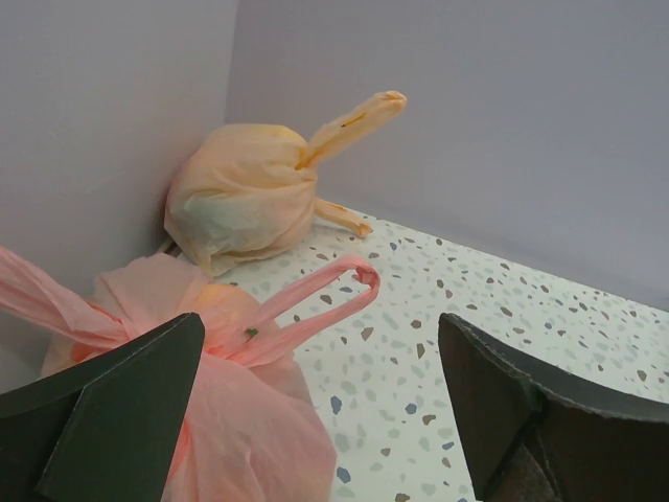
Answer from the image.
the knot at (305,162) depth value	58 cm
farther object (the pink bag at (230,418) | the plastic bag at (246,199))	the plastic bag
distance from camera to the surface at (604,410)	6 cm
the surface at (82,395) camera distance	8 cm
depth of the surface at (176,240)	54 cm
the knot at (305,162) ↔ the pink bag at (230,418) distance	39 cm
